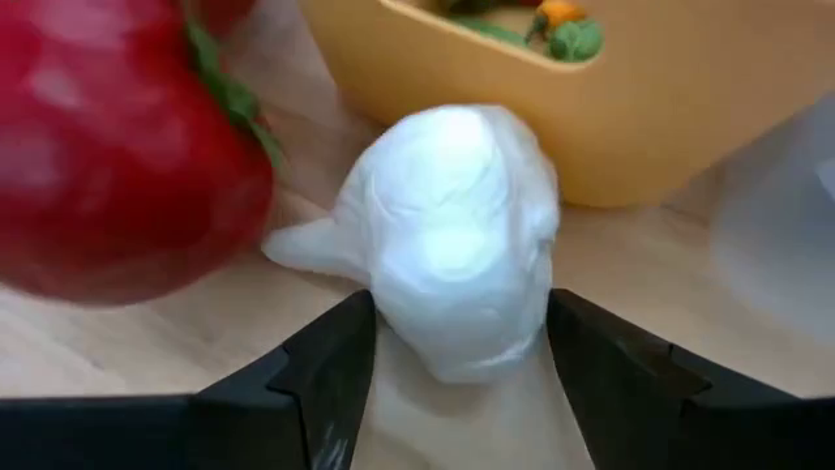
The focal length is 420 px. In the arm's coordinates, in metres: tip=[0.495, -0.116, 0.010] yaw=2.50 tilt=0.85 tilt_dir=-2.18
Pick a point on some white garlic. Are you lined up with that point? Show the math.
White garlic: at (450, 235)
Where the gripper would land if it went straight down: (465, 310)
Error right in the picture ≈ -0.004 m
Error up in the picture ≈ 0.004 m
Picture right, in the arm's axes = (cos(yaw), sin(yaw)) = (cos(2.50), sin(2.50)) = (-0.801, 0.598)
Picture up, in the arm's axes = (-sin(yaw), cos(yaw)) = (-0.598, -0.801)
Move = error right · picture right + error up · picture up = -0.004 · (-0.801, 0.598) + 0.004 · (-0.598, -0.801) = (0.001, -0.006) m
Goal = tip + move = (0.495, -0.116) + (0.001, -0.006) = (0.496, -0.122) m
Length of the move = √(0.001² + (-0.006)²) = 0.006 m
Lined up (within 0.02 m)? 0.006 < 0.02, so yes
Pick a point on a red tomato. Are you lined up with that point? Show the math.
Red tomato: at (118, 156)
Where the gripper would land if it went straight down: (465, 310)
Error right in the picture ≈ -0.054 m
Error up in the picture ≈ 0.005 m
Picture right, in the arm's axes = (cos(yaw), sin(yaw)) = (cos(2.50), sin(2.50)) = (-0.801, 0.598)
Picture up, in the arm's axes = (-sin(yaw), cos(yaw)) = (-0.598, -0.801)
Move = error right · picture right + error up · picture up = -0.054 · (-0.801, 0.598) + 0.005 · (-0.598, -0.801) = (0.040, -0.036) m
Goal = tip + move = (0.495, -0.116) + (0.040, -0.036) = (0.535, -0.152) m
Length of the move = √(0.040² + (-0.036)²) = 0.054 m
Lined up (within 0.02 m)? 0.054 ≥ 0.02, so no
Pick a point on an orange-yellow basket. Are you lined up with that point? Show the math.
Orange-yellow basket: at (679, 106)
Where the gripper would land if it went straight down: (465, 310)
Error right in the picture ≈ 0.038 m
Error up in the picture ≈ 0.023 m
Picture right, in the arm's axes = (cos(yaw), sin(yaw)) = (cos(2.50), sin(2.50)) = (-0.801, 0.598)
Picture up, in the arm's axes = (-sin(yaw), cos(yaw)) = (-0.598, -0.801)
Move = error right · picture right + error up · picture up = 0.038 · (-0.801, 0.598) + 0.023 · (-0.598, -0.801) = (-0.044, 0.004) m
Goal = tip + move = (0.495, -0.116) + (-0.044, 0.004) = (0.451, -0.112) m
Length of the move = √((-0.044)² + 0.004²) = 0.044 m
Lined up (within 0.02 m)? 0.044 ≥ 0.02, so no
